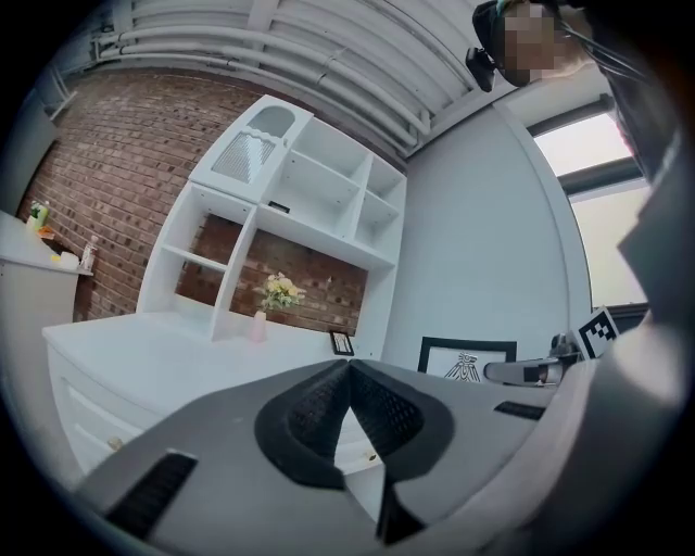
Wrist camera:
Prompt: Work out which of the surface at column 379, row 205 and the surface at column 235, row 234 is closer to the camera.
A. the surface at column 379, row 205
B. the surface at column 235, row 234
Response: B. the surface at column 235, row 234

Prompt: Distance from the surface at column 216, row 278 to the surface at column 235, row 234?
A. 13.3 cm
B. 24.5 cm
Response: B. 24.5 cm

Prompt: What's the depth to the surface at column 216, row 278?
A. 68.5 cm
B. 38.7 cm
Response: A. 68.5 cm

